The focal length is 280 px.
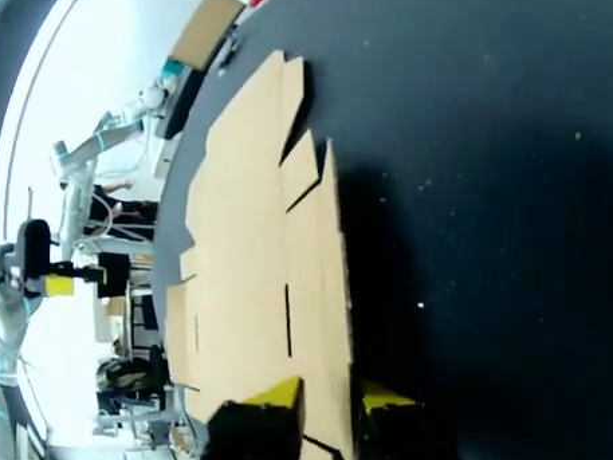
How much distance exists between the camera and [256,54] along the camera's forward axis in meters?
0.34

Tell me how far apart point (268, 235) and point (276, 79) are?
163 millimetres

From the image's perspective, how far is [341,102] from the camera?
6.78 inches

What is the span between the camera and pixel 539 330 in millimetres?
65

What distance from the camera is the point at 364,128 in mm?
152

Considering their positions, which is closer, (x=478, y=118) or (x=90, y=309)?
(x=478, y=118)

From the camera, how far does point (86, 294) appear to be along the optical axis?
251.2 centimetres

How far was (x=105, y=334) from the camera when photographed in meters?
2.73

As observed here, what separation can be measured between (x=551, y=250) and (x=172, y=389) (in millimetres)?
3613

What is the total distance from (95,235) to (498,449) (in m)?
2.00

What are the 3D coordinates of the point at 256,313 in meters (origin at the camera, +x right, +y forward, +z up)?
(-0.035, 0.188, -0.057)

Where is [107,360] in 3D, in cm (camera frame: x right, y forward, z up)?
(-221.3, 225.2, -129.5)

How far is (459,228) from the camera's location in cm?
9.9

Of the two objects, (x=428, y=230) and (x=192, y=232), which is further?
(x=192, y=232)

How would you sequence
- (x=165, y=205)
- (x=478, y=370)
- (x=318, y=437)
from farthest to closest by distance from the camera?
(x=165, y=205) > (x=318, y=437) > (x=478, y=370)

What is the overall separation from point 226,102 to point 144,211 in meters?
1.98

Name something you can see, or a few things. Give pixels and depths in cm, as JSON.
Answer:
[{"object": "cardboard", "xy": [252, 248], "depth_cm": 20.6}]

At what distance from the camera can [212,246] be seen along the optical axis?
27.6 centimetres
